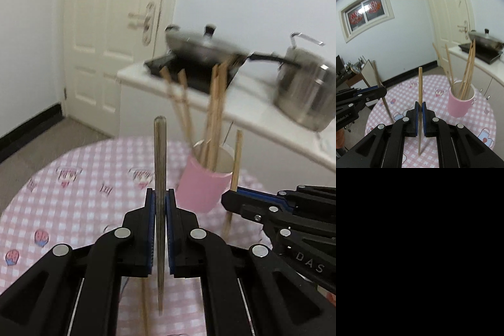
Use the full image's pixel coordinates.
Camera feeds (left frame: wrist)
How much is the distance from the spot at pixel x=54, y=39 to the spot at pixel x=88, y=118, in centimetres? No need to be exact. 75 centimetres or so.
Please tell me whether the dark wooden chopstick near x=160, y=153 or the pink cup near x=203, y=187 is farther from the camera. The more distant is the pink cup.
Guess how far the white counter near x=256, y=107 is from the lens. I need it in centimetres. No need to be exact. Estimated at 58 centimetres.
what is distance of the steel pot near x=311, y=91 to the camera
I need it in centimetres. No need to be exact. Roughly 48 centimetres from the viewpoint.
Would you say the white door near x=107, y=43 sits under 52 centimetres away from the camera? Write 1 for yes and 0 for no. 0
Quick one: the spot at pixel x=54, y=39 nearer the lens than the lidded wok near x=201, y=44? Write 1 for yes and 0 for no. 0
